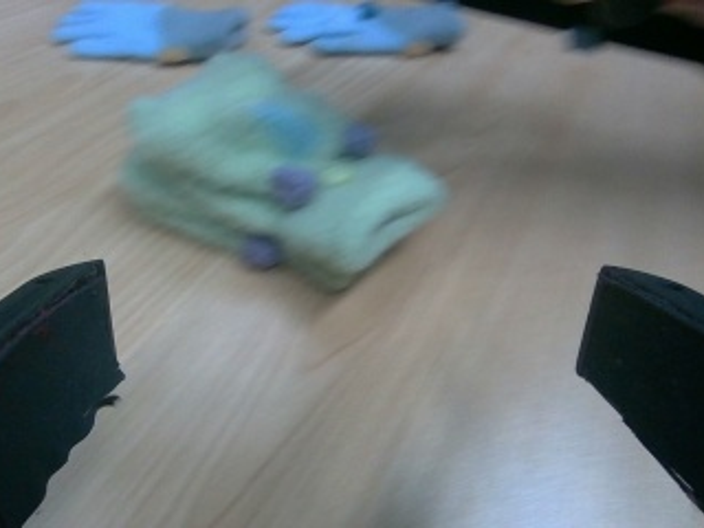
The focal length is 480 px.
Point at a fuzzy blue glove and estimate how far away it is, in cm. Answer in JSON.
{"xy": [368, 27], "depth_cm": 33.8}
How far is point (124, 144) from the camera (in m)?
0.242
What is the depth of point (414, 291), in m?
0.183
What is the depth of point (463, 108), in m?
0.287
